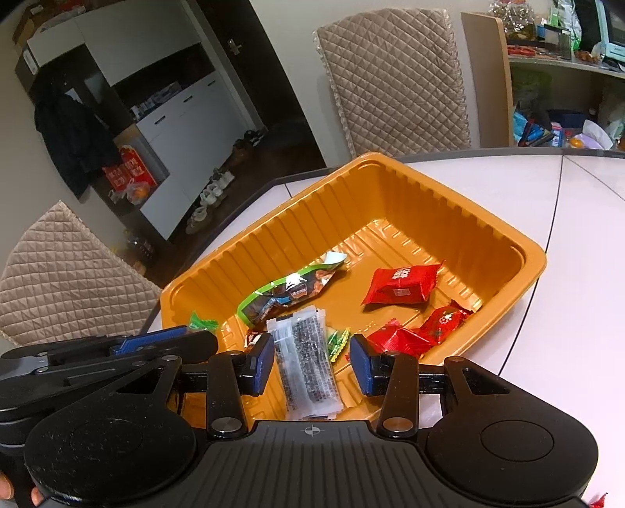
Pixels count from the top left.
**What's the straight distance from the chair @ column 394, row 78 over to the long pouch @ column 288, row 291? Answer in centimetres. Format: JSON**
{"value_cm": 83.1}

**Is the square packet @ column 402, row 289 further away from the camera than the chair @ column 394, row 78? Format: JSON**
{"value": false}

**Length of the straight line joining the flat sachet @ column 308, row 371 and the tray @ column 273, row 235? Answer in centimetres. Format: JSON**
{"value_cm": 14.1}

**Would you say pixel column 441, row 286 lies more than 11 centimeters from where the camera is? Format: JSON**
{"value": true}

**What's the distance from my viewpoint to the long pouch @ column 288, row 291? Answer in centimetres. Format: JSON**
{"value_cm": 26.6}

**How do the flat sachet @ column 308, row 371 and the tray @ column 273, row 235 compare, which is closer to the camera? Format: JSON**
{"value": "flat sachet"}

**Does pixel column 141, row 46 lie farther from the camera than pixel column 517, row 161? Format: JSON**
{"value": true}

